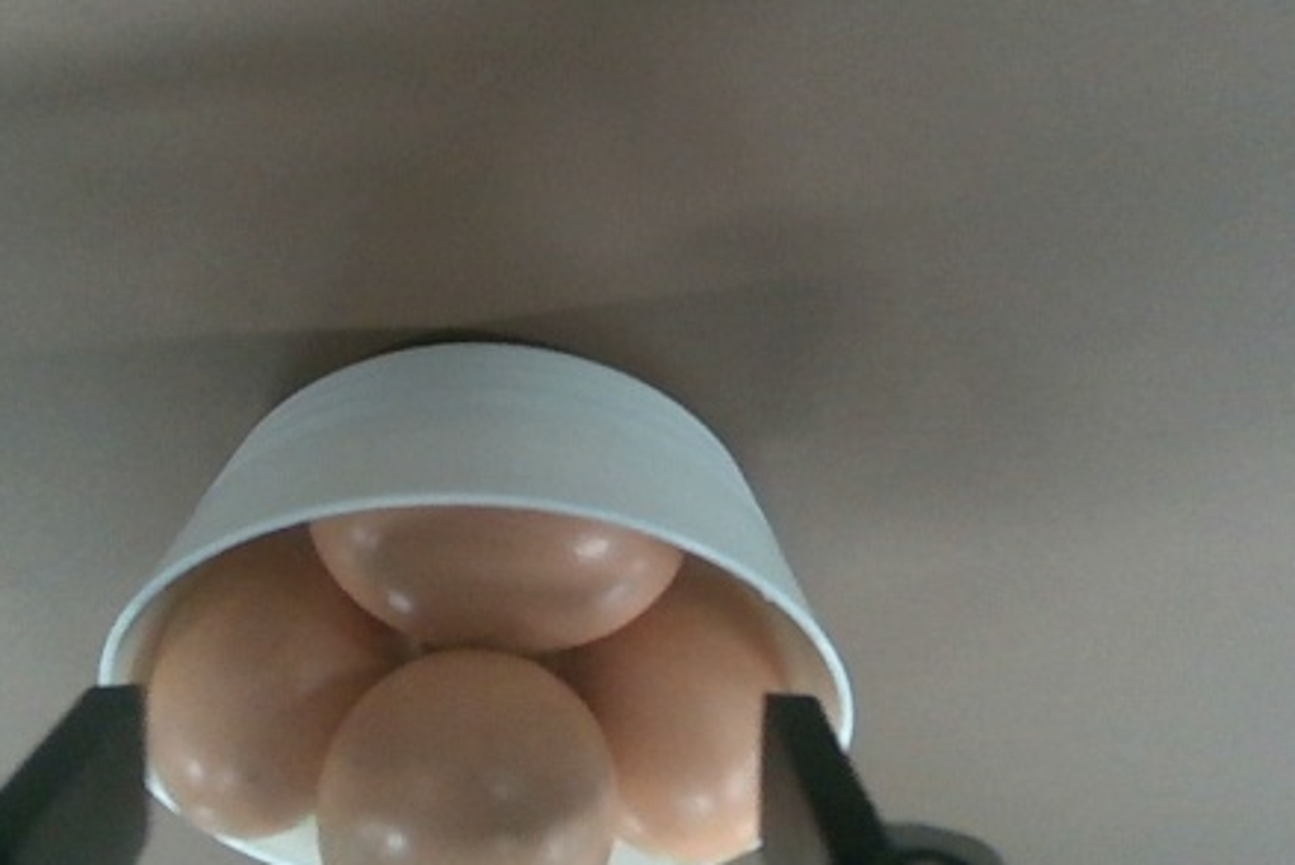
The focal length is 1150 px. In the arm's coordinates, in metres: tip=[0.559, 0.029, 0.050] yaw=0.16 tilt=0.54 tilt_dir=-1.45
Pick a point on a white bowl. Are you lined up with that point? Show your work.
White bowl: at (467, 423)
Spot straight below the gripper: (463, 727)
Offset right in the picture ≈ 0.001 m
Offset up in the picture ≈ 0.036 m
Picture right, in the arm's axes = (cos(yaw), sin(yaw)) = (cos(0.16), sin(0.16)) = (0.987, 0.159)
Picture up, in the arm's axes = (-sin(yaw), cos(yaw)) = (-0.159, 0.987)
Move = offset right * picture right + offset up * picture up = 0.001 * (0.987, 0.159) + 0.036 * (-0.159, 0.987) = (-0.005, 0.036) m
New position = tip + move = (0.559, 0.029) + (-0.005, 0.036) = (0.554, 0.065) m
Length of the move = sqrt((-0.005)^2 + 0.036^2) = 0.036 m
Lined up (within 0.02 m)? 0.036 >= 0.02, so no
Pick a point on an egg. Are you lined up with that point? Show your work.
Egg: at (461, 574)
Spot straight below the gripper: (463, 727)
Offset right in the picture ≈ 0.000 m
Offset up in the picture ≈ 0.019 m
Picture right, in the arm's axes = (cos(yaw), sin(yaw)) = (cos(0.16), sin(0.16)) = (0.987, 0.159)
Picture up, in the arm's axes = (-sin(yaw), cos(yaw)) = (-0.159, 0.987)
Move = offset right * picture right + offset up * picture up = 0.000 * (0.987, 0.159) + 0.019 * (-0.159, 0.987) = (-0.003, 0.019) m
New position = tip + move = (0.559, 0.029) + (-0.003, 0.019) = (0.556, 0.048) m
Length of the move = sqrt((-0.003)^2 + 0.019^2) = 0.019 m
Lined up (within 0.02 m)? 0.019 < 0.02, so yes
